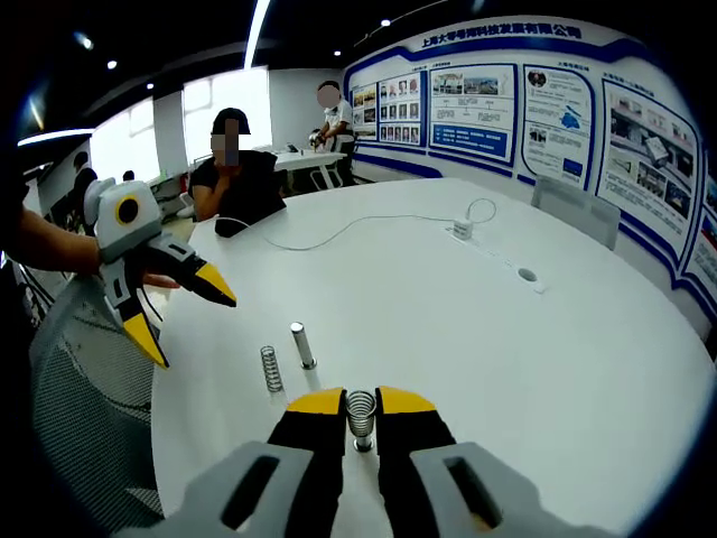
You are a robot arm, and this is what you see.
depth to the bare pin at (300,344): 207 mm
depth to the table at (448,325): 273 mm
depth to the loose spring at (270,368): 215 mm
depth to point (484,225): 541 mm
